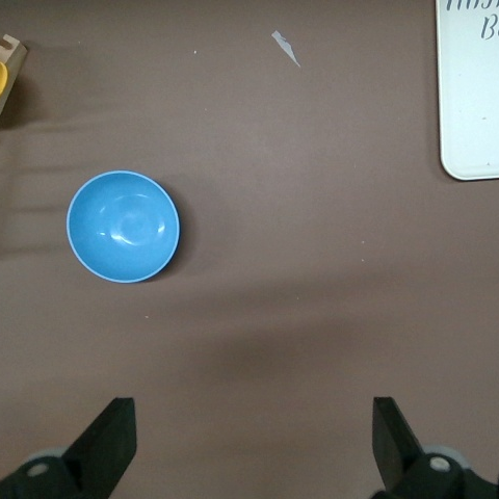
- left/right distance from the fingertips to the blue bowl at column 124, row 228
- 19.3 centimeters to the left
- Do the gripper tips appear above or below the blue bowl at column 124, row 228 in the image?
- below
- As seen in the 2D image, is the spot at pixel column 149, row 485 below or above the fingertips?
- below
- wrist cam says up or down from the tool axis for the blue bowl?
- up
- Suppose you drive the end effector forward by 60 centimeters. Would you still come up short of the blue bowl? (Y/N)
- N
